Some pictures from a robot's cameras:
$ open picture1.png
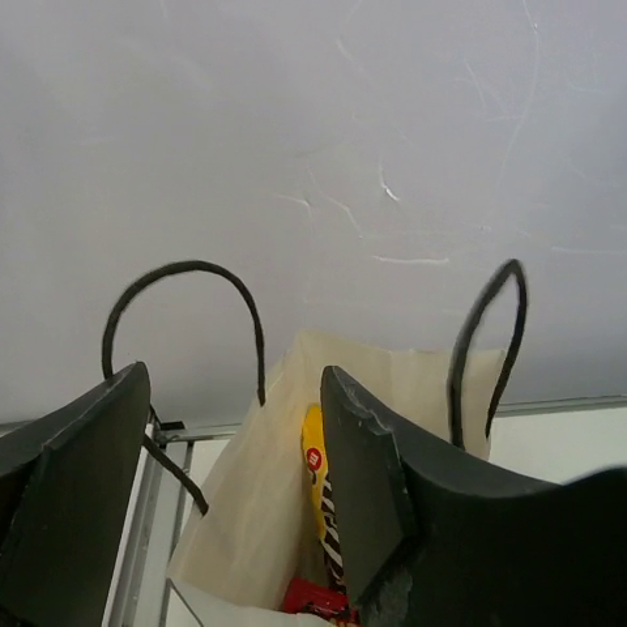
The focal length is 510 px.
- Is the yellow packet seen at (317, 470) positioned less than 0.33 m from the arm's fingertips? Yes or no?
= Yes
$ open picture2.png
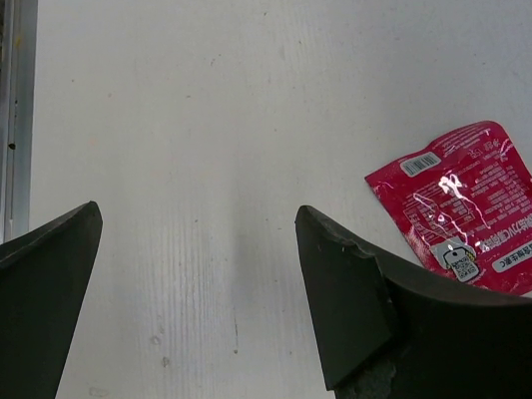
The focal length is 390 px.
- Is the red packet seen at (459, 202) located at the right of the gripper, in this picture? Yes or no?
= Yes
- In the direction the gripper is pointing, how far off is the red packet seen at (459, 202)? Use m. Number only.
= 0.058
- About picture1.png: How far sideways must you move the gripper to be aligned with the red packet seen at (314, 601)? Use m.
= 0.041 to the right
